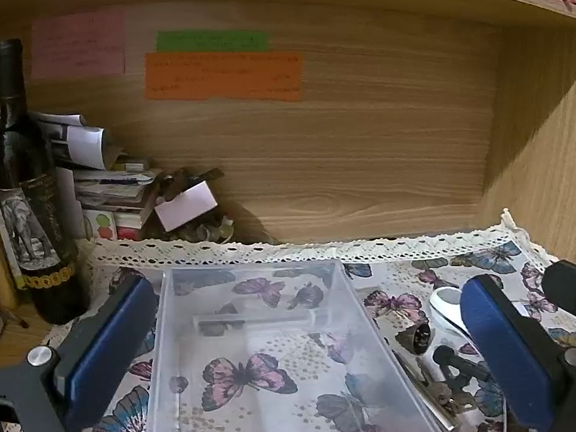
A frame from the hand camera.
Prompt: Is the orange paper note at column 173, row 74 farther from the camera than the dark wine bottle at column 20, row 153, or is it the other way around? Tell me briefly.
Response: The orange paper note, it's more distant.

Prompt: the orange paper note at column 173, row 74, width
Tell me briefly.
Response: About 6 cm, judging by the image.

Prompt: Find the depth of the butterfly-print cloth at column 391, row 287. Tell me briefly.
Response: 42 cm from the camera.

Prompt: Distance from the orange paper note at column 173, row 74 to the butterfly-print cloth at column 391, row 287? Tell me briefly.
Response: Close to 38 cm.

